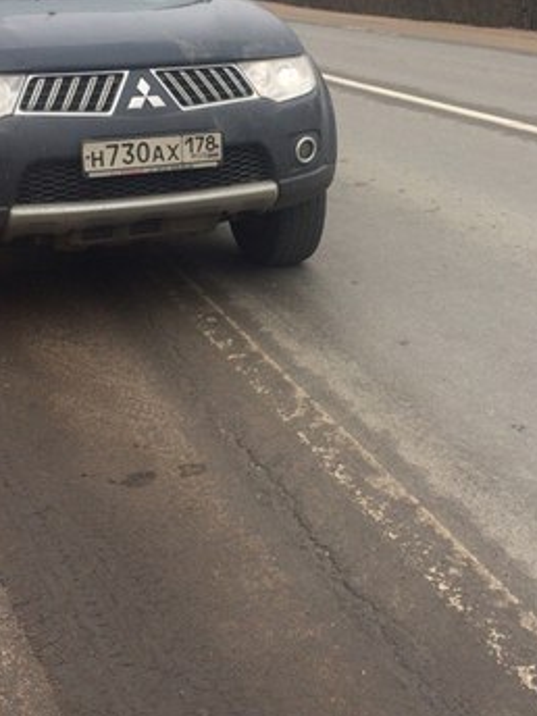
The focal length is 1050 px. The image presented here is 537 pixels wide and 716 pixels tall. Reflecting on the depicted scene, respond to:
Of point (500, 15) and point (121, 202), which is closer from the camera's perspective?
point (121, 202)

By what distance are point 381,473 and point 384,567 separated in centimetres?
52

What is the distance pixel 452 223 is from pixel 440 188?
2.92ft

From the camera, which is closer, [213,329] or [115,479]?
[115,479]

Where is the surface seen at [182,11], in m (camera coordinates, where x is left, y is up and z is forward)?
(0.40, 1.62, 4.79)

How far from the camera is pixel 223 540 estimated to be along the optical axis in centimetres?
314

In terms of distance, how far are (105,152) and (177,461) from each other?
1.35m

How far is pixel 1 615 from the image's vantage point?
2814mm

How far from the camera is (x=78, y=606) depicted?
9.38 feet

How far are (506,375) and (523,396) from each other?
0.65 feet

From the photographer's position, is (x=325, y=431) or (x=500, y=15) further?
(x=500, y=15)

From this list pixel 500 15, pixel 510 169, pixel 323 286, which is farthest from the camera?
pixel 500 15

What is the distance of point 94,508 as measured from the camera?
131 inches

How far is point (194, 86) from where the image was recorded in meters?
4.36

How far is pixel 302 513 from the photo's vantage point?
326cm

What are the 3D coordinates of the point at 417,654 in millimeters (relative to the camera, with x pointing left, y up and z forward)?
(-364, -720, 2651)

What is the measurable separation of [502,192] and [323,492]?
4.08m

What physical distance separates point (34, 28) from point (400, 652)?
118 inches

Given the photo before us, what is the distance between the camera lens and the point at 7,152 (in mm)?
4085

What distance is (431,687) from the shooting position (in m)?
2.54

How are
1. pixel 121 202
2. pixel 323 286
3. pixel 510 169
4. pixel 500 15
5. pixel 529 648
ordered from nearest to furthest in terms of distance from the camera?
pixel 529 648 < pixel 121 202 < pixel 323 286 < pixel 510 169 < pixel 500 15

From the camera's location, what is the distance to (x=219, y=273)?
5.39 meters

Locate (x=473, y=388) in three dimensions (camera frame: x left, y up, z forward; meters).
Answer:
(-0.79, -0.11, 4.09)
